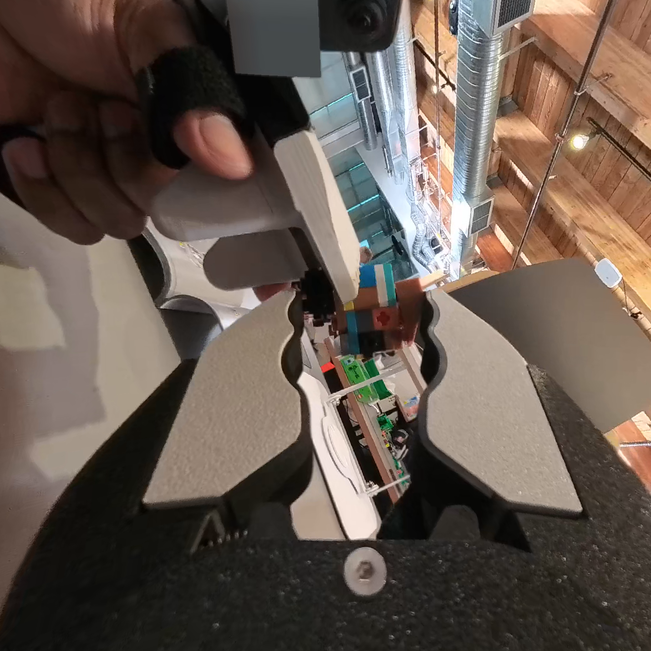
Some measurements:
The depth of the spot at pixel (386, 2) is 16.6 centimetres.
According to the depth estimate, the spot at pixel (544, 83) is 324.2 centimetres from the camera.
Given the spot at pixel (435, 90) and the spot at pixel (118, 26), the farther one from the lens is the spot at pixel (435, 90).
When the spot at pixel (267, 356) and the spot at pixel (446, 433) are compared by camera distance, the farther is the spot at pixel (267, 356).
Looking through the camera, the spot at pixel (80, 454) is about 16.6 centimetres away.
